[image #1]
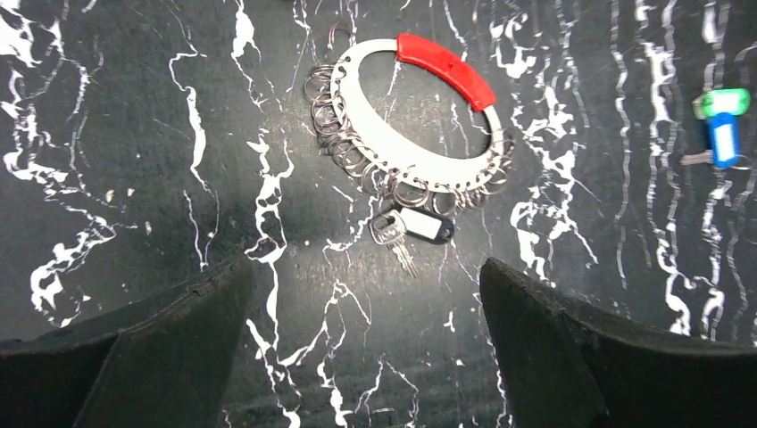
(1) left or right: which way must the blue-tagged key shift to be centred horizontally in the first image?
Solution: left
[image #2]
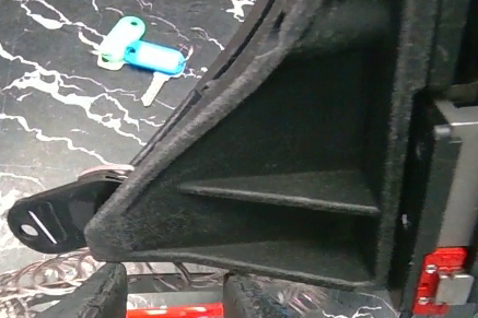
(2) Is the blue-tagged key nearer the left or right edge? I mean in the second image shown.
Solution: left
